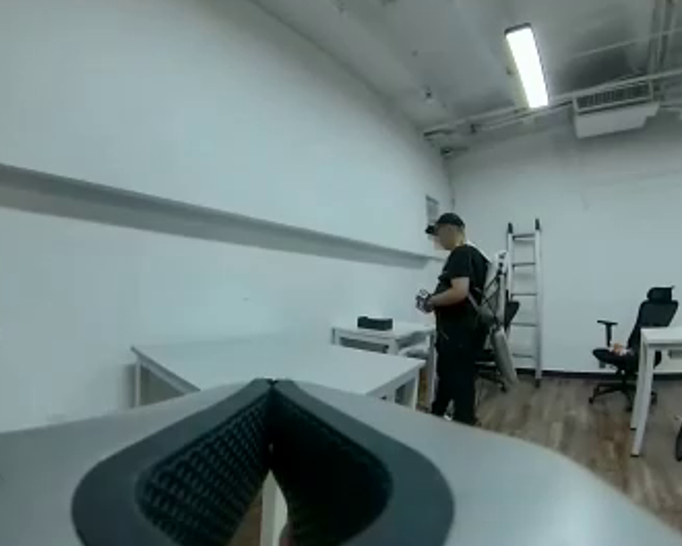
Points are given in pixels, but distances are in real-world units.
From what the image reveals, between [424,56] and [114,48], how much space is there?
8.628 feet

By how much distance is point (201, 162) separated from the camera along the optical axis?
1.459 metres

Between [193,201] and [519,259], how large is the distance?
12.093 feet

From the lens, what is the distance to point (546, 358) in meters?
3.405

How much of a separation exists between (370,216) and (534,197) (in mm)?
2348

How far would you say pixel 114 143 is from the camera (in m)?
1.100

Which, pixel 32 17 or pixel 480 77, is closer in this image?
pixel 32 17

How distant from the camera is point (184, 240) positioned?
58.86 inches

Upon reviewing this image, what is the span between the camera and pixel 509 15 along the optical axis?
200.6 centimetres

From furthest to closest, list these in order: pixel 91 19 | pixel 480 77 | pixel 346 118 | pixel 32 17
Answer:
1. pixel 480 77
2. pixel 346 118
3. pixel 91 19
4. pixel 32 17

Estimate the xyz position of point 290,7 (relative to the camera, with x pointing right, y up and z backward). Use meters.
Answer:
(-0.294, 1.943, -1.792)

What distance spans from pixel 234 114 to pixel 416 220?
2296mm

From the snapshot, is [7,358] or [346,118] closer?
[7,358]

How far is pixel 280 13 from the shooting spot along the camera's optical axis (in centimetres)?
183.5

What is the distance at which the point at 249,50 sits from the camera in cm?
167.0

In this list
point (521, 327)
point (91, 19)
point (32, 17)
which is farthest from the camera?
point (521, 327)

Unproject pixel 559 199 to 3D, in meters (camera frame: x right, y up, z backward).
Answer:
(2.628, 0.803, -3.398)

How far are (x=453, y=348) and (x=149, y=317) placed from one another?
1904 millimetres

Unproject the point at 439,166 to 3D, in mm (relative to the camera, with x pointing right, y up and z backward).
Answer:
(1336, 1382, -3996)

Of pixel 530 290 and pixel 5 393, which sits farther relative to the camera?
pixel 530 290

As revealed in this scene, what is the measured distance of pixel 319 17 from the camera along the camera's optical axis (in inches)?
75.32

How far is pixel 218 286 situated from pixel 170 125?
36.14 inches

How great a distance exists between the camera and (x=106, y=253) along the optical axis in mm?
1174
